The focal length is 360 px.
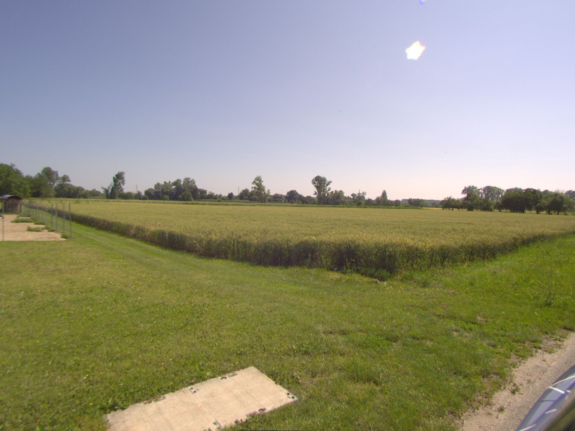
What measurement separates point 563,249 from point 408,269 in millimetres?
7640

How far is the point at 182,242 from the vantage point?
15.3 m

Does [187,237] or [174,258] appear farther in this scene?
[187,237]

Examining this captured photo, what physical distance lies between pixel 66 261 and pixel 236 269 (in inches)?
200

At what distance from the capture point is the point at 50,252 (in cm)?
1238

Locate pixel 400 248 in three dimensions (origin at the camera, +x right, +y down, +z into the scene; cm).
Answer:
(246, 69, 791)

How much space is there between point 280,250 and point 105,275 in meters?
4.66

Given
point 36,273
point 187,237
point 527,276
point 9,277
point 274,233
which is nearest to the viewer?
point 527,276

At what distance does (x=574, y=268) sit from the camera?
28.1 feet

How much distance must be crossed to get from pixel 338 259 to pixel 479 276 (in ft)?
10.0

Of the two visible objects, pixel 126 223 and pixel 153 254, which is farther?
pixel 126 223

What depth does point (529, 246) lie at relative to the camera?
45.1ft

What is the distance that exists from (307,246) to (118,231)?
667 inches

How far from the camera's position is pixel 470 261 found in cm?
989

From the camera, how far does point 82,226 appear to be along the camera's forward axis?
26750 mm

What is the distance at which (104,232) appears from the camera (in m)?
23.4

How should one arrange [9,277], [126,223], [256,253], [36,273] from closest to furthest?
[9,277] < [36,273] < [256,253] < [126,223]

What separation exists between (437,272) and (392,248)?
109cm

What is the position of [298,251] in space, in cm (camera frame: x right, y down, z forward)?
(29, 98, 1006)

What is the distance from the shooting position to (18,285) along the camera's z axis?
22.8ft

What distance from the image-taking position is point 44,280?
7.54 meters

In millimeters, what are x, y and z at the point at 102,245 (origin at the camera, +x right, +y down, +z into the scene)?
(-8197, 1251, 15478)
